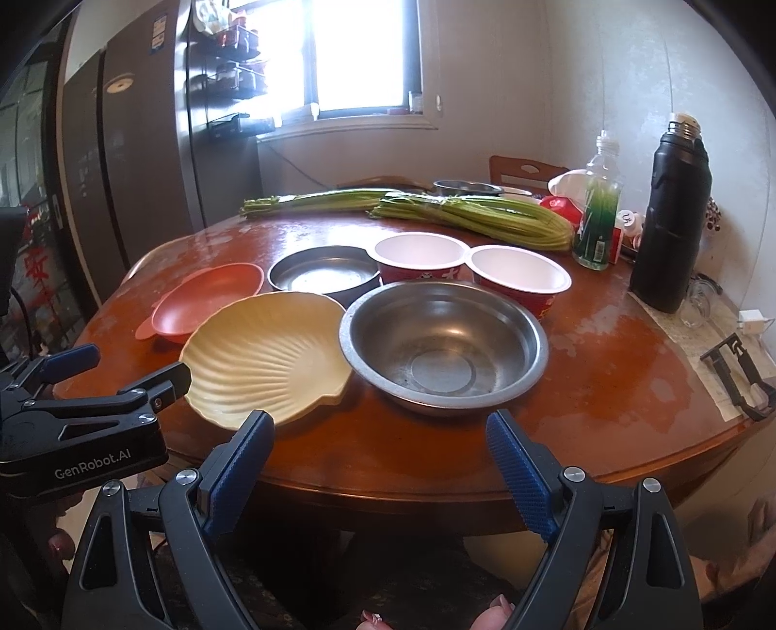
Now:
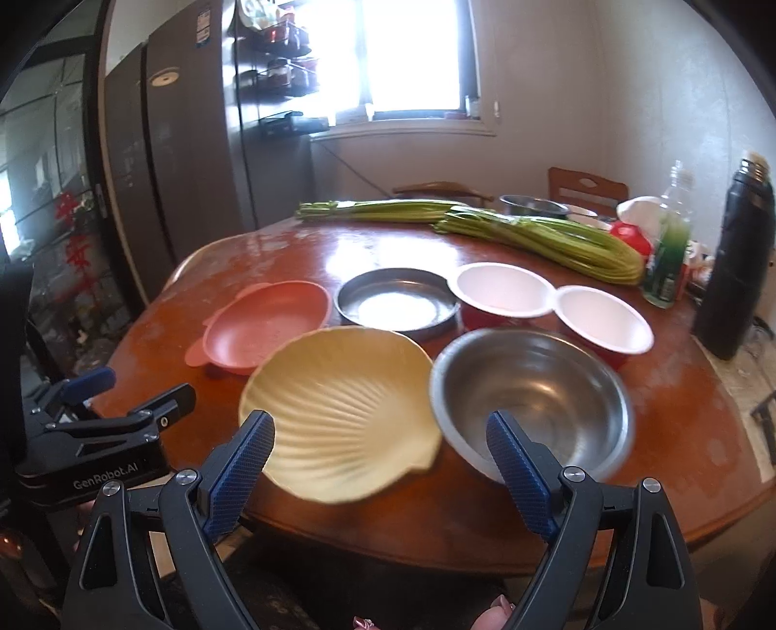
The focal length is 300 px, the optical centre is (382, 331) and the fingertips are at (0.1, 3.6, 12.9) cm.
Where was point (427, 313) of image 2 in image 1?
[352, 282]
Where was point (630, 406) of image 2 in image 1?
[545, 337]
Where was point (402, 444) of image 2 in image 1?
[320, 384]
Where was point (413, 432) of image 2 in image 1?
[330, 373]
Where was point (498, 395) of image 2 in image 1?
[415, 343]
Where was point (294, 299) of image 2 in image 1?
[232, 279]
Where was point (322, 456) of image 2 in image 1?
[248, 400]
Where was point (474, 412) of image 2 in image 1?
[391, 357]
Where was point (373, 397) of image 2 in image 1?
[296, 349]
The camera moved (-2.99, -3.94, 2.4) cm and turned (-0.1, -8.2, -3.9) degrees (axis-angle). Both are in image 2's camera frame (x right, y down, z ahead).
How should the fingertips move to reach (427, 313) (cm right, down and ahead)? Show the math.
Match in image 1: (352, 282)
Lens distortion: small
Corrected for the turn = (352, 282) rotated by (0.1, 8.2, 3.9) degrees = (398, 281)
Shift in y = 281 - 313 = -32 px
Pixels from centre = 281 - 331 = -50 px
Depth = (focal length · move down - pixels from centre · move ahead) / shift = (300 · (-3.94) - (-50) · 2.4) / (-32) = (-1182 - (-120)) / (-32) = -1062 / (-32) = 33.2 cm
Right of the camera = (x - centre x) · depth / focal length = (427 - 382) · 33.2 / 300 = 5.0 cm
Down from the camera = (y - centre y) · depth / focal length = (313 - 331) · 33.2 / 300 = -2.0 cm
Offset = (right, down, depth) - fingertips = (5.0, -2.0, 33.2) - (0.1, 3.6, 12.9) = (4.9, -5.6, 20.3) cm
If I closed now, would that point be between the fingertips? no
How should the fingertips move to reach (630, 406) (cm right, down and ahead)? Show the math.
Match in image 1: (545, 337)
Lens distortion: too large to triangulate
Depth by eye ≈ 14.8 cm
Right of the camera ≈ 17.0 cm
Down from the camera ≈ 5.1 cm
Offset = (right, down, depth) - fingertips = (17.0, 5.1, 14.8) - (0.1, 3.6, 12.9) = (16.9, 1.5, 1.9) cm
If I closed now, would that point be between the fingertips? no
